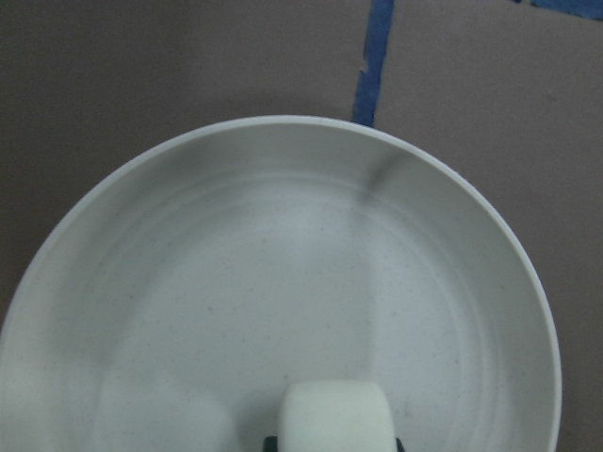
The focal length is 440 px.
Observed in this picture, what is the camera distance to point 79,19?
0.172m

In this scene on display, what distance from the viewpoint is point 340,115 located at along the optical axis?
0.596 feet

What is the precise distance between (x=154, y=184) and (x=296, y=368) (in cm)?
9.1

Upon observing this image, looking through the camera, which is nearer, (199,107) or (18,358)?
(18,358)

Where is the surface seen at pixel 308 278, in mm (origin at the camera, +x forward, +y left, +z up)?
(178, -3, -20)

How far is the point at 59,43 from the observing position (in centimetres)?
17.2

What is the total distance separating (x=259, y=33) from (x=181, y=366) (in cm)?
13.8

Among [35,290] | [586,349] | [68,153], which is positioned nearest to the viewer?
[35,290]

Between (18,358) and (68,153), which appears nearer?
(18,358)

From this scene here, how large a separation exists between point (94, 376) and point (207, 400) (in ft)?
0.145

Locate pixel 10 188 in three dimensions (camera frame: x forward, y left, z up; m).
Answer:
(0.171, 0.114, 0.016)

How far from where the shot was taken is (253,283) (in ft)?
0.578

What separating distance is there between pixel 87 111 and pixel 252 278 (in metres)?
0.093

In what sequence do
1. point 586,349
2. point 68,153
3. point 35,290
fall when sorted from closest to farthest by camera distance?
1. point 35,290
2. point 68,153
3. point 586,349

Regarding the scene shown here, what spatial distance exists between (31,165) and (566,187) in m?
0.223

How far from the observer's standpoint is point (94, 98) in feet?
0.568

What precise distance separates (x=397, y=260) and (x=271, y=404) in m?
0.077

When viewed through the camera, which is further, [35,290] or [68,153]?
[68,153]

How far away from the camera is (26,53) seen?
0.560 feet

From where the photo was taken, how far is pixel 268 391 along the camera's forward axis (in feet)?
0.580

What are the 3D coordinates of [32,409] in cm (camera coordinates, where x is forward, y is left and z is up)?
(15.6, 9.7, -6.5)

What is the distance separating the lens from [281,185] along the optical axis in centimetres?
17.3

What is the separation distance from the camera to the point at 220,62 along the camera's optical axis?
0.580 ft
